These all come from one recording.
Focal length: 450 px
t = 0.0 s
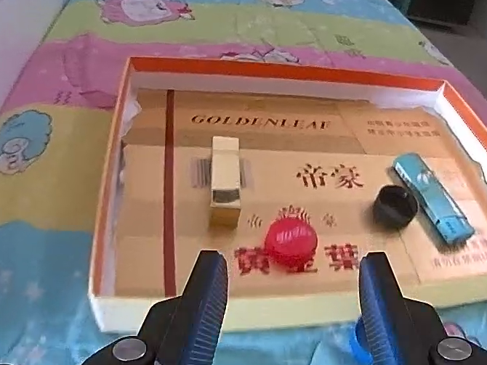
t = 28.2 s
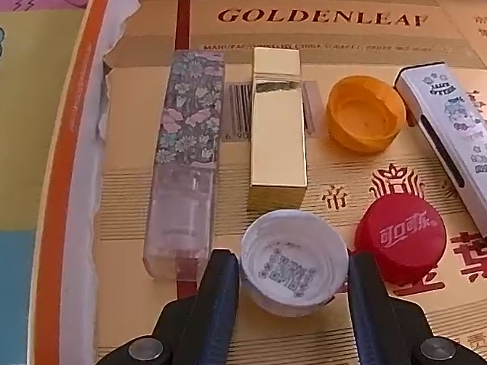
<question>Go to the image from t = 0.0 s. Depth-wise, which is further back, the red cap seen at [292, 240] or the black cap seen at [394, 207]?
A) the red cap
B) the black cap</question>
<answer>B) the black cap</answer>
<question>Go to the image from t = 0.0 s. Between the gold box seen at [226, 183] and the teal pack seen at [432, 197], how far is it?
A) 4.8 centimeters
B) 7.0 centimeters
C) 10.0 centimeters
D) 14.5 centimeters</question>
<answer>D) 14.5 centimeters</answer>
